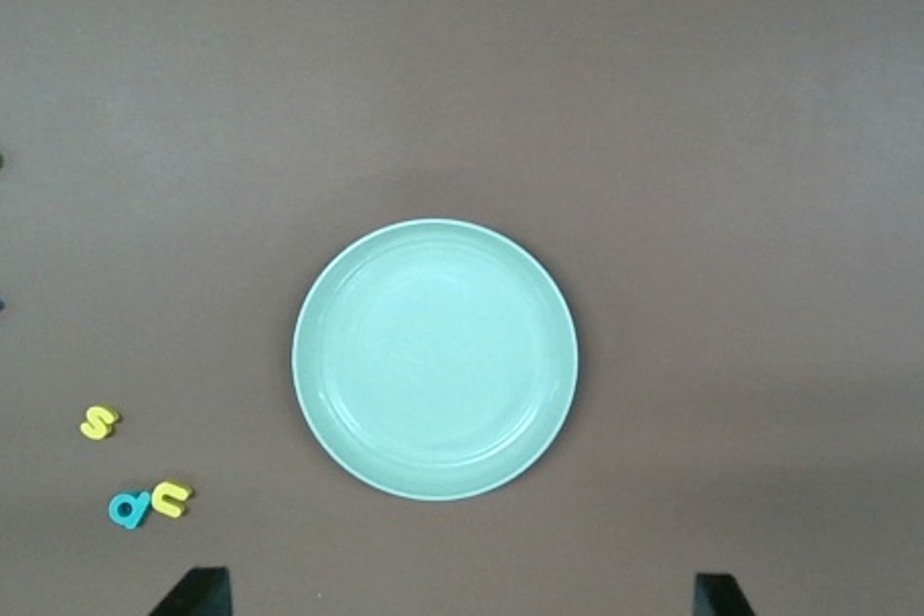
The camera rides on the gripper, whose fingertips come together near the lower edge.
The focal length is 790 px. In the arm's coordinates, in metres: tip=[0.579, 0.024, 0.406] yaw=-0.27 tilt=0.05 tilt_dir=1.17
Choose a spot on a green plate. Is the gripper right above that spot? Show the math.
Green plate: pixel (434, 359)
Where the gripper would land: (498, 348)
Offset right in the picture ≈ -0.046 m
Offset up in the picture ≈ -0.006 m
Picture right, in the arm's axes = (cos(yaw), sin(yaw)) = (cos(-0.27), sin(-0.27)) = (0.964, -0.267)
Picture up, in the arm's axes = (-sin(yaw), cos(yaw)) = (0.267, 0.964)
Move = offset right · picture right + offset up · picture up = -0.046 · (0.964, -0.267) + (-0.006) · (0.267, 0.964) = (-0.046, 0.006) m
Target = tip + move = (0.579, 0.024) + (-0.046, 0.006) = (0.533, 0.030) m
Distance to move = √((-0.046)² + 0.006²) = 0.046 m
Lined up (within 0.02 m)? 0.046 ≥ 0.02, so no
